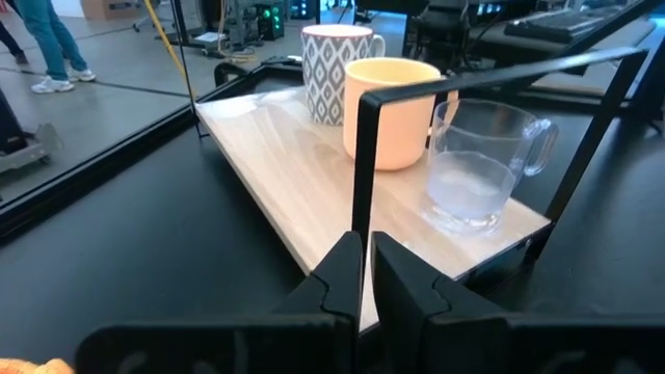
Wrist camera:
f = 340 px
[request] How far should you strafe to line up with the cup at (338, 45)?
[reply] Left by 0.008 meters
[request] Would the hand remain short of the yellow mug following a 0.57 meters forward move along its axis?
1) Yes
2) No
[reply] 2) No
[request] To aim straight at the yellow mug, how far up or down in the tool frame should the gripper travel?
1) down by 0.052 meters
2) up by 0.052 meters
[reply] 2) up by 0.052 meters
[request] If I wanted my jaws lined up with the yellow mug, how far would I slide sideways?
1) left by 0.036 meters
2) right by 0.036 meters
[reply] 2) right by 0.036 meters
[request] how far is the cup at (338, 45) off the gripper line vertically in the hand cam
1) up by 0.079 meters
2) down by 0.079 meters
[reply] 1) up by 0.079 meters
[request] How far must the end effector move forward until its tips are level with the cup at (338, 45)?
1) 0.605 meters
2) 0.301 meters
[reply] 2) 0.301 meters
